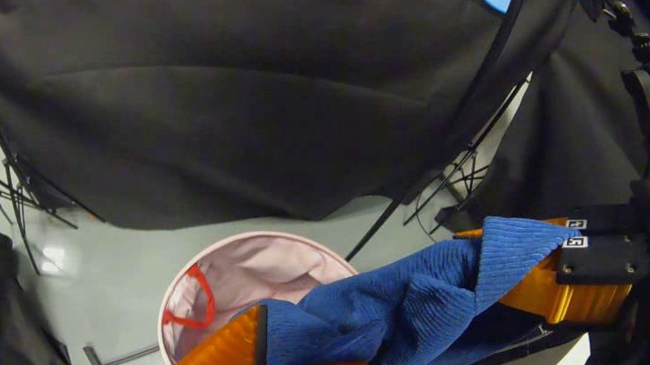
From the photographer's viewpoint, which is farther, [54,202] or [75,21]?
[54,202]

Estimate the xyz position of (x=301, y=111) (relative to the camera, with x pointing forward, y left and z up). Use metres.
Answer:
(0.629, 0.050, 0.182)

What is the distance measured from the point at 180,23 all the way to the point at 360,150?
57.3 centimetres

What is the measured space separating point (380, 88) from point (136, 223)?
3.019ft

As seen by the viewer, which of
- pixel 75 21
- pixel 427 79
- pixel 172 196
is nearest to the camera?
pixel 75 21

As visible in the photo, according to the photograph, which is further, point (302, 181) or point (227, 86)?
point (302, 181)

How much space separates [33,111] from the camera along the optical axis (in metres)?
0.380

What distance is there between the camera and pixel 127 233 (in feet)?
2.916

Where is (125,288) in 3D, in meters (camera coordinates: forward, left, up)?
(0.762, 0.678, -0.427)

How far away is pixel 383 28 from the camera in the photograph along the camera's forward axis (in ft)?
1.628

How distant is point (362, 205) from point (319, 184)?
444mm

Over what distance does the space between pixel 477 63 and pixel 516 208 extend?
0.602 m

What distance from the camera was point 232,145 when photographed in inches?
26.19

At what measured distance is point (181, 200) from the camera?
0.802 metres

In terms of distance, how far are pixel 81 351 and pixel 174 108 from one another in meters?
0.973

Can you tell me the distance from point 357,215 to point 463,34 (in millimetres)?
910

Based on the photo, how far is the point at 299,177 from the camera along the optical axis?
0.830m

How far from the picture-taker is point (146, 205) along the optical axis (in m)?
0.781

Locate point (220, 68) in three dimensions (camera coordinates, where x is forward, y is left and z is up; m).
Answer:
(0.480, 0.187, 0.249)

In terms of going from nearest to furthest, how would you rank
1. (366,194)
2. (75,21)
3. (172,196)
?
(75,21) < (172,196) < (366,194)

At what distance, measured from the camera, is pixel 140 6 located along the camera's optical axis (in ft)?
1.078

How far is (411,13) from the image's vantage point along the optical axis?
18.78 inches

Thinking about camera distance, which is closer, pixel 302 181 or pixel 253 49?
pixel 253 49
